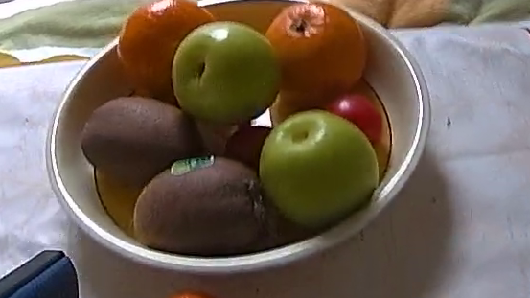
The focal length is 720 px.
Query: Keeping the bowl at (393, 73) where it is, which way must the mandarin at (153, 29) be moved to reach it, right or left?
Result: right
Query: Would a finger opening of 0.9 inches be too small for the green apple at (318, 168)? True or false?
Result: True.
Query: Keeping the mandarin at (153, 29) where it is, which way must the green apple at (318, 168) be moved to reach it, right or left?
Result: left
Query: Down or up: in the picture, where is the mandarin at (153, 29) compared with the green apple at (318, 168)?
Result: up
